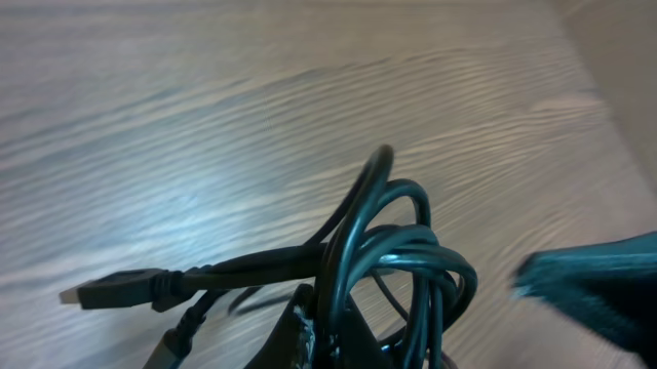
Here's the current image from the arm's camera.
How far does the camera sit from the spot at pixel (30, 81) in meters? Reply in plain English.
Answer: About 0.261 m from the camera.
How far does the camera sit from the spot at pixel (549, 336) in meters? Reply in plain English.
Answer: About 0.417 m from the camera.
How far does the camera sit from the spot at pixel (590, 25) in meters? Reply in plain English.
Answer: About 0.639 m from the camera.
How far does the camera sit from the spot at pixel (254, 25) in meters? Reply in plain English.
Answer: About 0.364 m from the camera.
